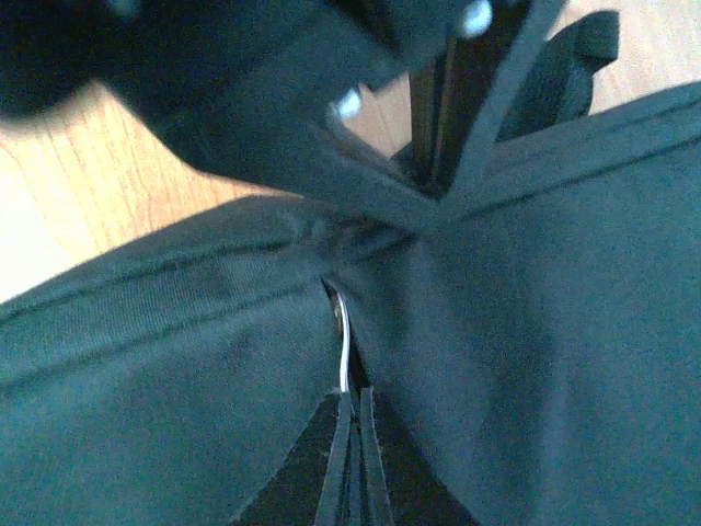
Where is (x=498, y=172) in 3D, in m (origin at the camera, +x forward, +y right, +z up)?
(0.155, 0.053, 0.032)

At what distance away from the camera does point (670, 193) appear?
6.88 inches

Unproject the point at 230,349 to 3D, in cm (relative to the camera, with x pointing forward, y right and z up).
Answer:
(13.7, -3.9, -2.8)

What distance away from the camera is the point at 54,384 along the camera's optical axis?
0.12 m

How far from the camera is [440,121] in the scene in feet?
0.30

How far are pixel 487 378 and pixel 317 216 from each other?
0.279ft

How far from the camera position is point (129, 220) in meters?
0.19

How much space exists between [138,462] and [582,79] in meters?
0.32

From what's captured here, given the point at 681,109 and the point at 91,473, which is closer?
the point at 91,473

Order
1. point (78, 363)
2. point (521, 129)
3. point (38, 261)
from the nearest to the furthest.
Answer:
point (78, 363) < point (38, 261) < point (521, 129)

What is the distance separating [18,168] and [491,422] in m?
0.21

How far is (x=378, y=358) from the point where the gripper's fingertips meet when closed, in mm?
47

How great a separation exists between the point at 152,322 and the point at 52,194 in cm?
9.8

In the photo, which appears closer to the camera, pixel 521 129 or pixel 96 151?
pixel 96 151

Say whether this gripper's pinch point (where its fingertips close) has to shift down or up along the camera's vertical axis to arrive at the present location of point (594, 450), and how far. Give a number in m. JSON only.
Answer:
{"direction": "down", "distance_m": 0.039}

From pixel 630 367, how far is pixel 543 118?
16.8 centimetres

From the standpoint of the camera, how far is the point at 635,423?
169 millimetres

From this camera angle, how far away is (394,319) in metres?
0.14

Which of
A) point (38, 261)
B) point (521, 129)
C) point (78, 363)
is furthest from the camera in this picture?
point (521, 129)

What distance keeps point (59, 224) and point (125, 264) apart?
0.246 feet

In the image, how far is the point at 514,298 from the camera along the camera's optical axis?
158mm

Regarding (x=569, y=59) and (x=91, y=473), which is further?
(x=569, y=59)

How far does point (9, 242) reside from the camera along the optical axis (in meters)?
0.17

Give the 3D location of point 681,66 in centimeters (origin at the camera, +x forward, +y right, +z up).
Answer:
(36.5, 28.4, 16.8)

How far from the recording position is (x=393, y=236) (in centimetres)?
14.6

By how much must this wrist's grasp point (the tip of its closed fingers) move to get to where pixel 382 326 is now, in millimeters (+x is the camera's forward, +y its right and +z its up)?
(48, 9, 13)

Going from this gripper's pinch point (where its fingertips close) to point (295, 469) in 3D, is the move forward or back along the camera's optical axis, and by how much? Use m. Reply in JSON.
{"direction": "back", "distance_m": 0.036}
